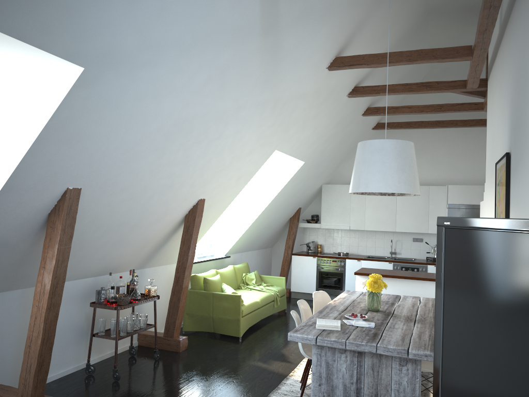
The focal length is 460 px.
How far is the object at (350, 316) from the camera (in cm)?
421.6
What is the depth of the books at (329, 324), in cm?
388.3
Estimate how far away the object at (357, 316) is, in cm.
420.2
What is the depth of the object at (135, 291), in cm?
491.5
